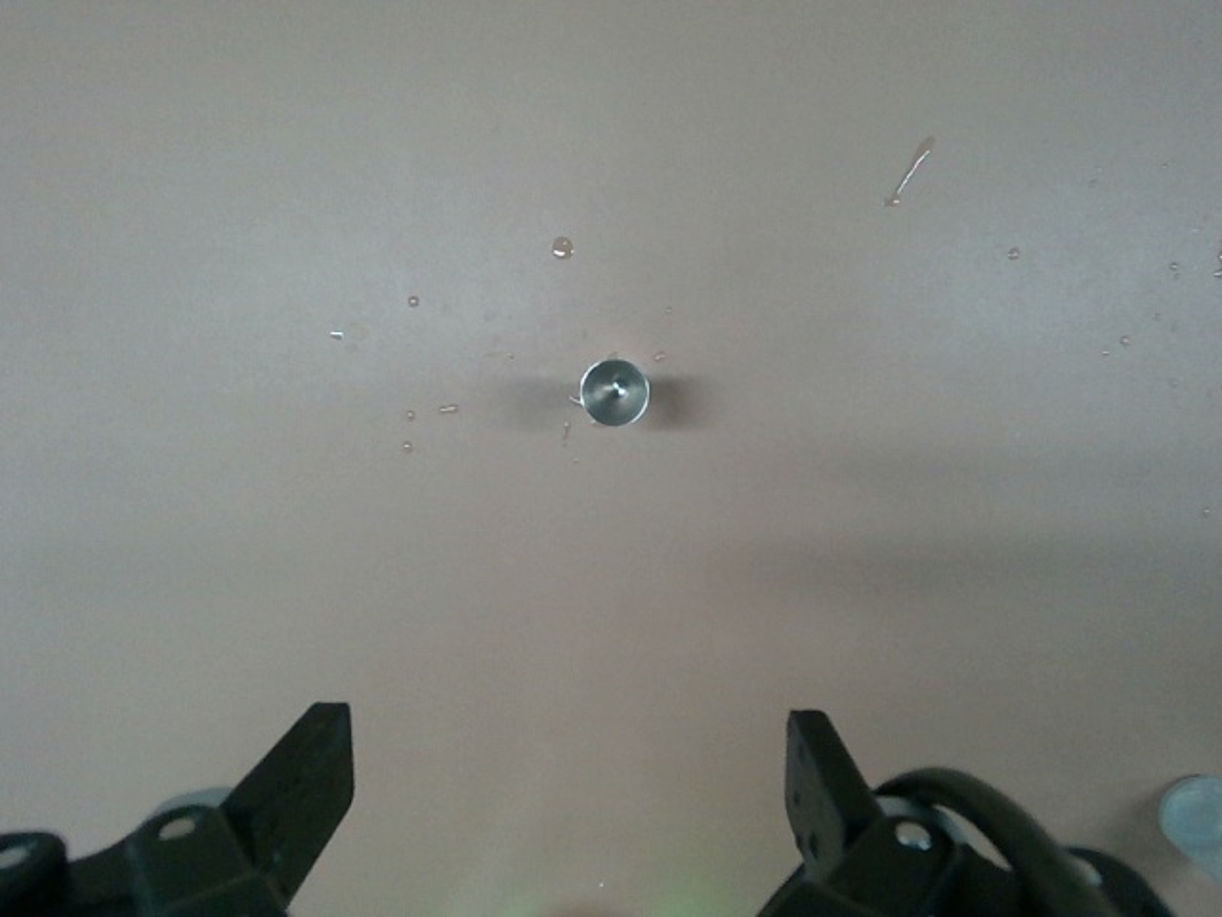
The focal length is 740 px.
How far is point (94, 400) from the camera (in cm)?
65.3
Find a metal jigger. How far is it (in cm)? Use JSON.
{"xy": [613, 383], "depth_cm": 53.4}
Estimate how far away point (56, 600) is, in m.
0.68
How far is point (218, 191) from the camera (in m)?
0.62
